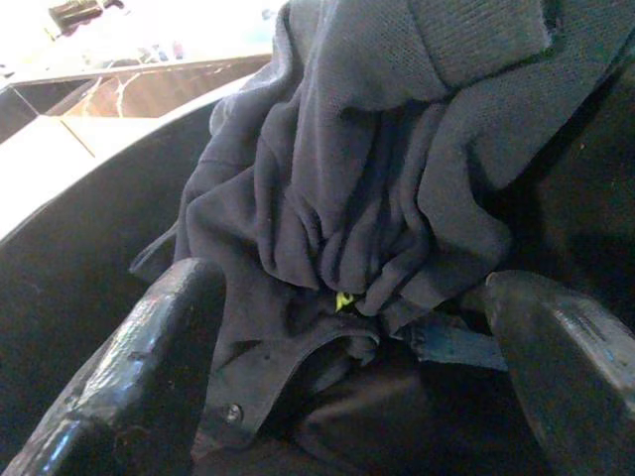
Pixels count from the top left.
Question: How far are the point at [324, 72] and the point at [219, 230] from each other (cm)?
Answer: 7.8

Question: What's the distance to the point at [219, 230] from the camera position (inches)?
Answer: 6.4

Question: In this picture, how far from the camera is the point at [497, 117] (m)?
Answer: 0.115

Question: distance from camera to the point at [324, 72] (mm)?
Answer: 112

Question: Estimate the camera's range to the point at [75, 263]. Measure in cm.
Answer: 21.9

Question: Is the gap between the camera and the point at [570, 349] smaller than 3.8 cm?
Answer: No.

